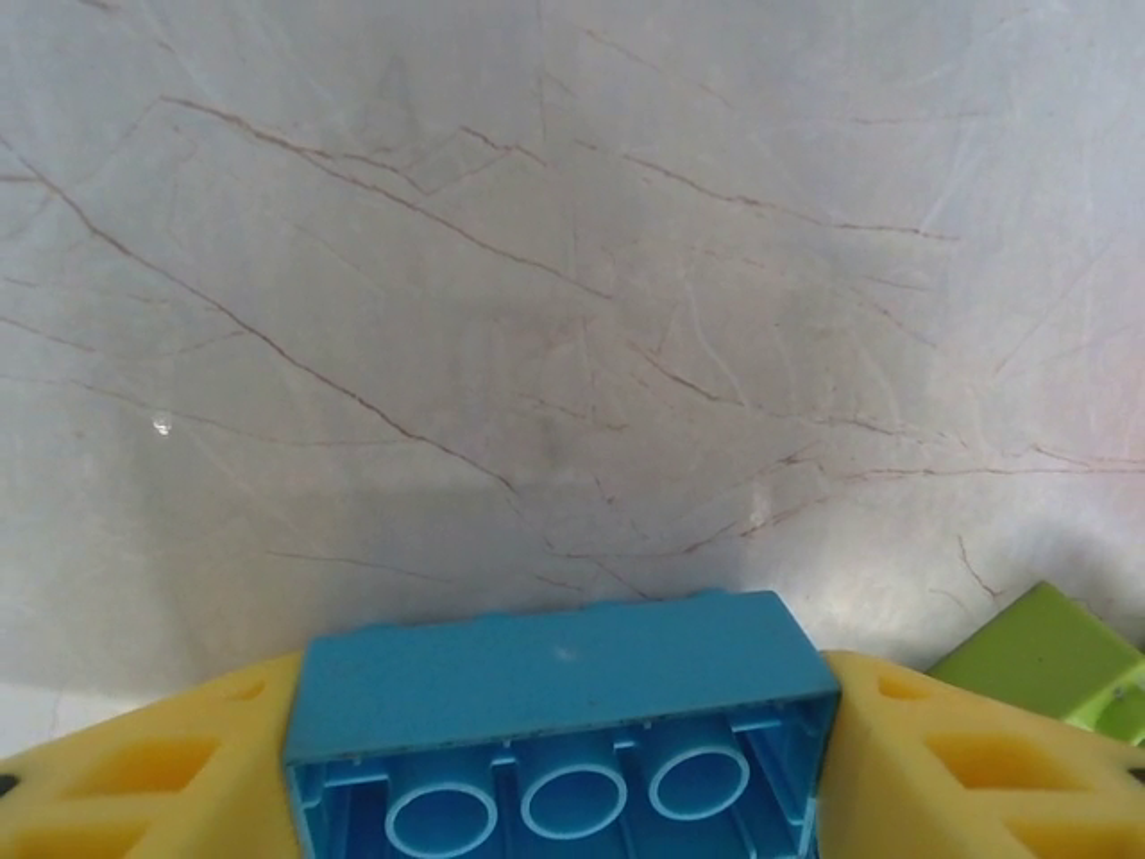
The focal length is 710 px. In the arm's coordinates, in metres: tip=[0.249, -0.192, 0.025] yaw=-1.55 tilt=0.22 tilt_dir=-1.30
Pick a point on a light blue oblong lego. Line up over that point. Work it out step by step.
Light blue oblong lego: pixel (555, 680)
Going straight down, the gripper lands at: (568, 697)
Gap right in the picture ~ -0.004 m
Gap up in the picture ~ 0.010 m
Picture right, in the arm's axes = (cos(yaw), sin(yaw)) = (cos(-1.55), sin(-1.55)) = (0.021, -1.000)
Picture up, in the arm's axes = (-sin(yaw), cos(yaw)) = (1.000, 0.021)
Move = gap right * picture right + gap up * picture up = -0.004 * (0.021, -1.000) + 0.010 * (1.000, 0.021) = (0.010, 0.004) m
Goal = tip + move = (0.249, -0.192) + (0.010, 0.004) = (0.259, -0.188) m
Length of the move = sqrt(0.010**2 + 0.004**2) = 0.011 m
Lined up already (within 0.02 m)? 0.011 < 0.02, so yes
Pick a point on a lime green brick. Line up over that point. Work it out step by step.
Lime green brick: pixel (1056, 663)
Going straight down, the gripper lands at: (568, 697)
Gap right in the picture ~ 0.075 m
Gap up in the picture ~ -0.006 m (measured in the arm's xy plane; from this camera angle, the point appears above the landing spot)
Picture right, in the arm's axes = (cos(yaw), sin(yaw)) = (cos(-1.55), sin(-1.55)) = (0.021, -1.000)
Picture up, in the arm's axes = (-sin(yaw), cos(yaw)) = (1.000, 0.021)
Move = gap right * picture right + gap up * picture up = 0.075 * (0.021, -1.000) + (-0.006) * (1.000, 0.021) = (-0.004, -0.075) m
Goal = tip + move = (0.249, -0.192) + (-0.004, -0.075) = (0.245, -0.267) m
Length of the move = sqrt((-0.004)**2 + (-0.075)**2) = 0.075 m
Lined up already (within 0.02 m)? 0.075 >= 0.02, so no
